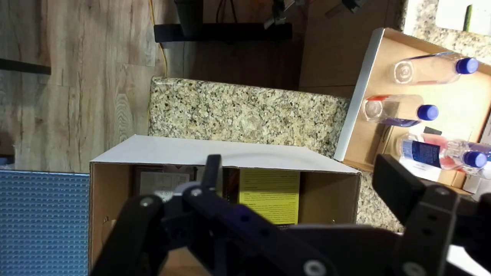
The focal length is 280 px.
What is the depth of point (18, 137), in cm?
132.4
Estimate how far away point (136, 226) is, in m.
0.09
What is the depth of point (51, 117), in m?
1.34
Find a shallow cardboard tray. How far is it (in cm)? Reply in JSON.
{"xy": [356, 99], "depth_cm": 66.7}
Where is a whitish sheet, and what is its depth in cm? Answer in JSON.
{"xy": [161, 184], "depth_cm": 60.6}
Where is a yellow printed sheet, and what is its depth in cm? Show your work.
Position in the image: (271, 195)
Edge pixels: (238, 195), (299, 198)
Apparent span = √((299 − 238)² + (198 − 195)²) = 61 px
True span ≈ 14.7 cm
Depth = focal length × true span ÷ apparent span = 280 × 14.7 ÷ 61 = 67.5 cm
